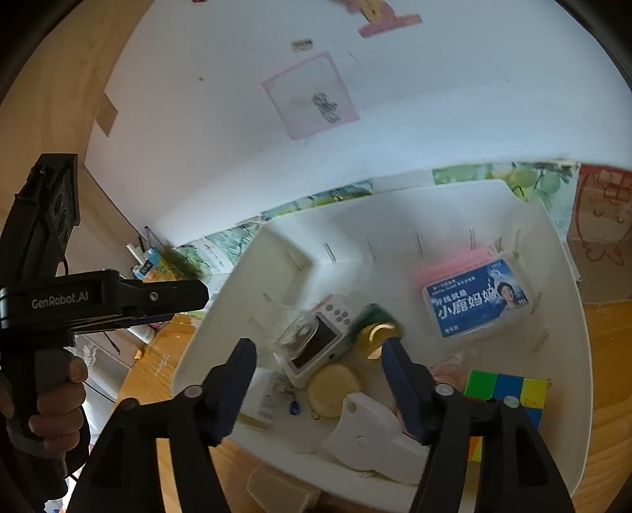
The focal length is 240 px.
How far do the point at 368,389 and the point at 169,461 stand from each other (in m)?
0.300

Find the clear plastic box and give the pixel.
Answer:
[294, 329]

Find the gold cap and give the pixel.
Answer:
[375, 328]

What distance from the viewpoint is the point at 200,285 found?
131 millimetres

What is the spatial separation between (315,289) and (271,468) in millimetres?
210

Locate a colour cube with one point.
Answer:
[506,388]

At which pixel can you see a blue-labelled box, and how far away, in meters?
(476, 302), 0.159 meters

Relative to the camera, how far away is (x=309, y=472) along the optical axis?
0.345 ft

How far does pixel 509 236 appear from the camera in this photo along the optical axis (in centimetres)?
18.6

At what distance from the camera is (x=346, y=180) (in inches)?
8.88

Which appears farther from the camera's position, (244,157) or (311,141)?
(244,157)

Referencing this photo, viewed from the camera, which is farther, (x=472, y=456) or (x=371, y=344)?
(x=371, y=344)

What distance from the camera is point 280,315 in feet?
0.992

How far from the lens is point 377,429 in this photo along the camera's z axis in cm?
13.6

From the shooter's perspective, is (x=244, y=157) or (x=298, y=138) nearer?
(x=298, y=138)

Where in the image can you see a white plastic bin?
(569,299)

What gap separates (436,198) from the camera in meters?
0.198

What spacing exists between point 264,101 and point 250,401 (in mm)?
280

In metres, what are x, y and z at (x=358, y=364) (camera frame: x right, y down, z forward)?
(0.034, 0.077, 0.208)

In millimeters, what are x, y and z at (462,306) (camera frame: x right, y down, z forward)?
(109, 21, 163)

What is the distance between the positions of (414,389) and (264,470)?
0.545 ft

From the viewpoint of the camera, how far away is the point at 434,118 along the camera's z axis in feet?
0.478
